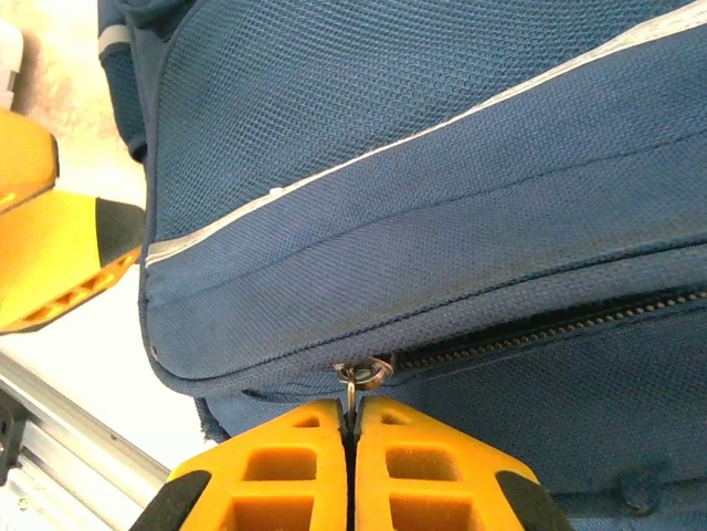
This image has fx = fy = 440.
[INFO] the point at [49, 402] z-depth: 13.3 inches
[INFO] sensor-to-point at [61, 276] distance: 6.1 inches
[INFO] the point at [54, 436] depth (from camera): 13.3 inches
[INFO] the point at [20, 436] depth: 13.9 inches
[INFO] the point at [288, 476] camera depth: 2.8 inches
